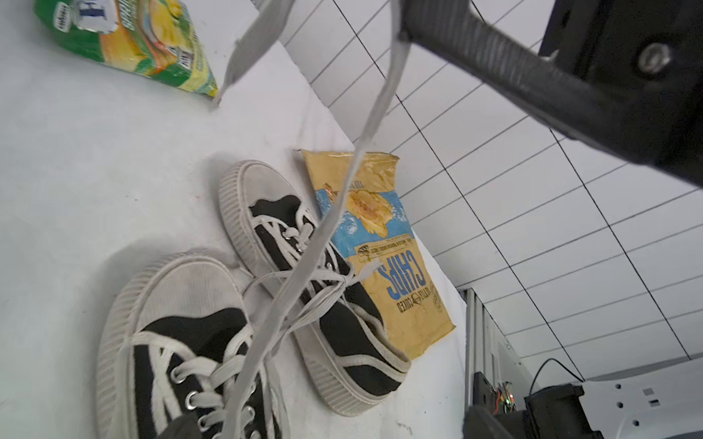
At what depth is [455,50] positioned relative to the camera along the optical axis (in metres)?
0.086

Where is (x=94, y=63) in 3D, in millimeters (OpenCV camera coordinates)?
(-213, -121, 269)

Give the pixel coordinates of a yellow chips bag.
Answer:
(391, 263)

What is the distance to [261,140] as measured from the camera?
407 mm

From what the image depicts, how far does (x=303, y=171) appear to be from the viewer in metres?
0.452

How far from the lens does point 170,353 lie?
184 mm

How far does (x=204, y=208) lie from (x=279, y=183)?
0.249ft

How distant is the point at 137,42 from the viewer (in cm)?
28.3

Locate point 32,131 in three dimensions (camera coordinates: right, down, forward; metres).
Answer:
(-0.210, -0.054, 0.209)

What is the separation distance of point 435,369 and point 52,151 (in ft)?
1.546

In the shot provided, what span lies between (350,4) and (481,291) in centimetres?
54.7

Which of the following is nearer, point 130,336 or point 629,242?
point 130,336

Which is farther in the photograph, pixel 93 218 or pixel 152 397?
pixel 93 218

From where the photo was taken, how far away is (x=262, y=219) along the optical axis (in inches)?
11.58

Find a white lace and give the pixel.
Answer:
(336,203)

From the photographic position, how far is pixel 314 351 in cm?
29.7

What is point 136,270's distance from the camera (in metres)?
0.225

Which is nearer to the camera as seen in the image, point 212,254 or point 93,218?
point 93,218

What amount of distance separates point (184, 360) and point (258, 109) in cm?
32.0
